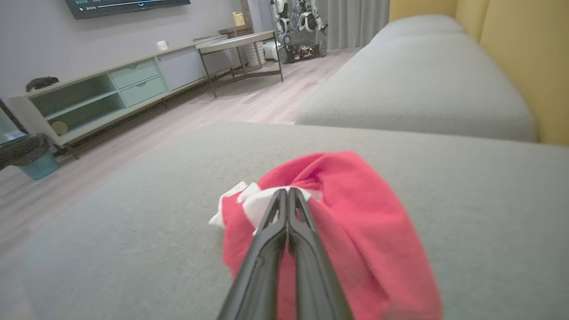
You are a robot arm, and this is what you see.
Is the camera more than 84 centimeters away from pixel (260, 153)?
no
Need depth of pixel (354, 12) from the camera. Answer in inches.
around 120.7 inches
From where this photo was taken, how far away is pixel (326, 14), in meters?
around 3.213 meters
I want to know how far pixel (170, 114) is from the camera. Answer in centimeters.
around 212.7 centimeters
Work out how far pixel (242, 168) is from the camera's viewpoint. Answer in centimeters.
around 35.1 centimeters
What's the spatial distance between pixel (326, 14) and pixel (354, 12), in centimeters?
around 40.4 centimeters
